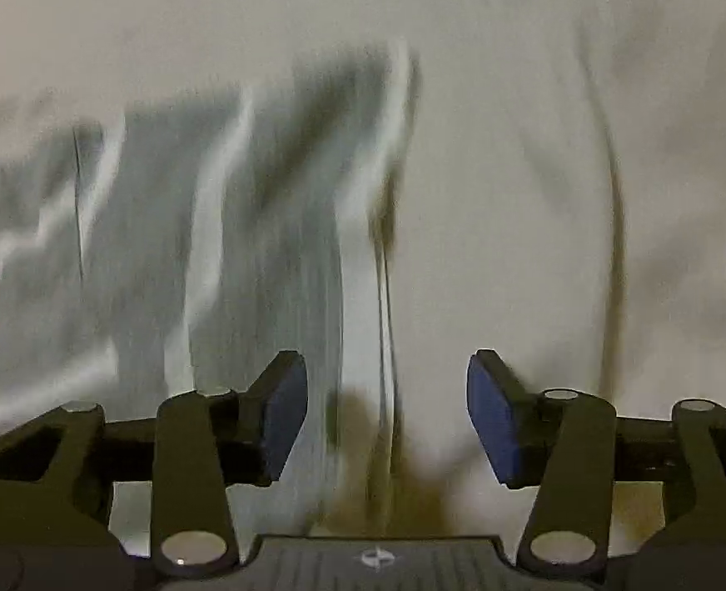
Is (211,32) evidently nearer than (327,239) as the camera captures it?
No

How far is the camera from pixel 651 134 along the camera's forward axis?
18.4 centimetres

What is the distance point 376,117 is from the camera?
229 mm

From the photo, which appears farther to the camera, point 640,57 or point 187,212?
point 187,212

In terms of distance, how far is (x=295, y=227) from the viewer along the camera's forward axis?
23.1 cm

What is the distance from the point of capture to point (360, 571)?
5.9 cm

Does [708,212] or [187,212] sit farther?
[187,212]

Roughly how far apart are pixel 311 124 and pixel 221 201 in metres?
0.05

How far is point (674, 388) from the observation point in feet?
0.54

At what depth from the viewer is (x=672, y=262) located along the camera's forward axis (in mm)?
174

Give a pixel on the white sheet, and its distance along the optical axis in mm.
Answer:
[719, 36], 174 mm

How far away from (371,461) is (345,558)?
13.8 centimetres

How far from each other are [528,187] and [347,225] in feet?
0.21

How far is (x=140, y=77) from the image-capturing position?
0.30 m

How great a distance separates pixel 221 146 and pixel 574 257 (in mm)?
151

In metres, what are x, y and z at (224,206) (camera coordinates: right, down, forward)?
(-0.056, -0.035, 0.245)

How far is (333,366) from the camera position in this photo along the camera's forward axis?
0.21 meters

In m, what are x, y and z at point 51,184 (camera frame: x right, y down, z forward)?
(-0.166, -0.056, 0.301)
